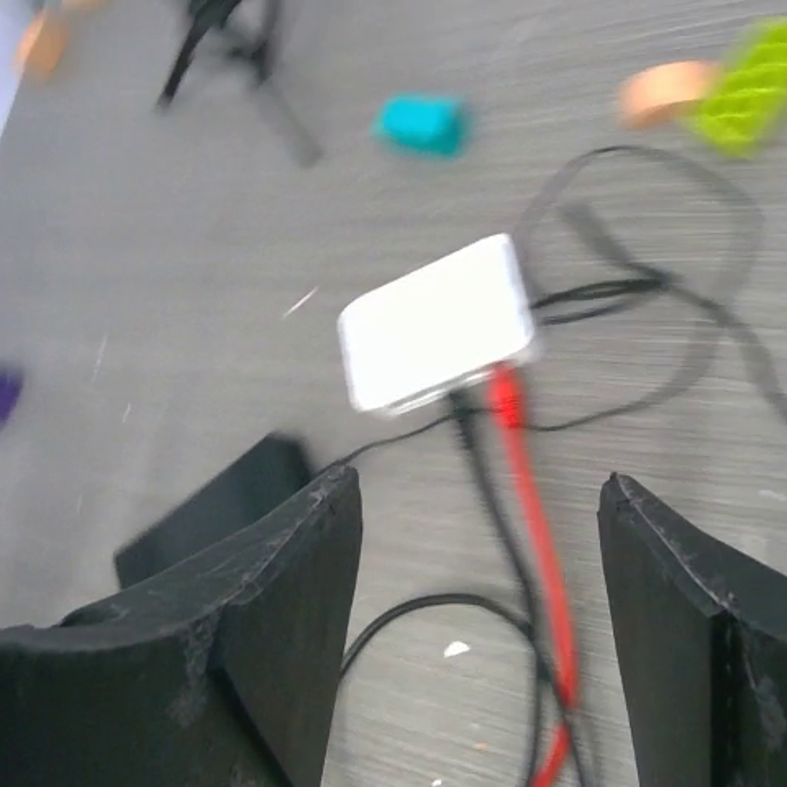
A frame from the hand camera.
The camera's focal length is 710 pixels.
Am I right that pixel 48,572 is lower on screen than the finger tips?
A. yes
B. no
A
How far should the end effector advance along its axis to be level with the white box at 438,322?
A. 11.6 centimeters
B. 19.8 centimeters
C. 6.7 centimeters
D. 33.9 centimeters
B
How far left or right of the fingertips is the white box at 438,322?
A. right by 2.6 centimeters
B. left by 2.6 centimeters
B
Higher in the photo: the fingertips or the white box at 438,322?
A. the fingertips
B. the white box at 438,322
B
